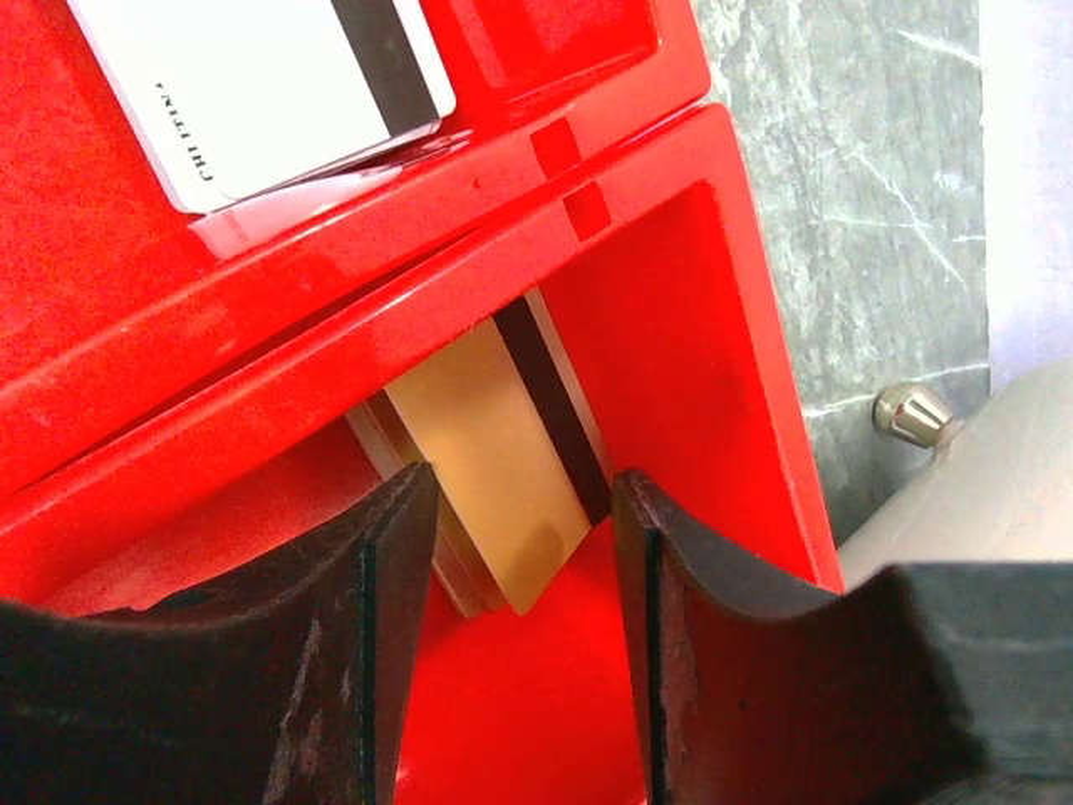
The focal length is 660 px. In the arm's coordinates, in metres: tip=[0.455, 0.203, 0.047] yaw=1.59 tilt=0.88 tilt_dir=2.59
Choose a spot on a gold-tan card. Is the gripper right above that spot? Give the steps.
Gold-tan card: at (487, 453)
Spot straight below the gripper: (486, 449)
Offset right in the picture ≈ 0.000 m
Offset up in the picture ≈ -0.001 m
Picture right, in the arm's axes = (cos(yaw), sin(yaw)) = (cos(1.59), sin(1.59)) = (-0.019, 1.000)
Picture up, in the arm's axes = (-sin(yaw), cos(yaw)) = (-1.000, -0.019)
Move = offset right × picture right + offset up × picture up = 0.000 × (-0.019, 1.000) + (-0.001) × (-1.000, -0.019) = (0.001, 0.000) m
Goal = tip + move = (0.455, 0.203) + (0.001, 0.000) = (0.456, 0.203) m
Distance to move = √(0.001² + 0.000²) = 0.001 m
Lined up (within 0.02 m)? 0.001 < 0.02, so yes
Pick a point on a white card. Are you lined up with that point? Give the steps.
White card: at (269, 84)
Spot straight below the gripper: (486, 449)
Offset right in the picture ≈ -0.048 m
Offset up in the picture ≈ 0.079 m
Picture right, in the arm's axes = (cos(yaw), sin(yaw)) = (cos(1.59), sin(1.59)) = (-0.019, 1.000)
Picture up, in the arm's axes = (-sin(yaw), cos(yaw)) = (-1.000, -0.019)
Move = offset right × picture right + offset up × picture up = -0.048 × (-0.019, 1.000) + 0.079 × (-1.000, -0.019) = (-0.078, -0.050) m
Goal = tip + move = (0.455, 0.203) + (-0.078, -0.050) = (0.377, 0.153) m
Distance to move = √((-0.078)² + (-0.050)²) = 0.093 m
Lined up (within 0.02 m)? 0.093 ≥ 0.02, so no
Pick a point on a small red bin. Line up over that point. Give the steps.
Small red bin: at (704, 302)
Spot straight below the gripper: (486, 449)
Offset right in the picture ≈ 0.020 m
Offset up in the picture ≈ 0.039 m
Picture right, in the arm's axes = (cos(yaw), sin(yaw)) = (cos(1.59), sin(1.59)) = (-0.019, 1.000)
Picture up, in the arm's axes = (-sin(yaw), cos(yaw)) = (-1.000, -0.019)
Move = offset right × picture right + offset up × picture up = 0.020 × (-0.019, 1.000) + 0.039 × (-1.000, -0.019) = (-0.039, 0.019) m
Goal = tip + move = (0.455, 0.203) + (-0.039, 0.019) = (0.416, 0.222) m
Distance to move = √((-0.039)² + 0.019²) = 0.043 m
Lined up before moving (within 0.02 m)? 0.043 ≥ 0.02, so no
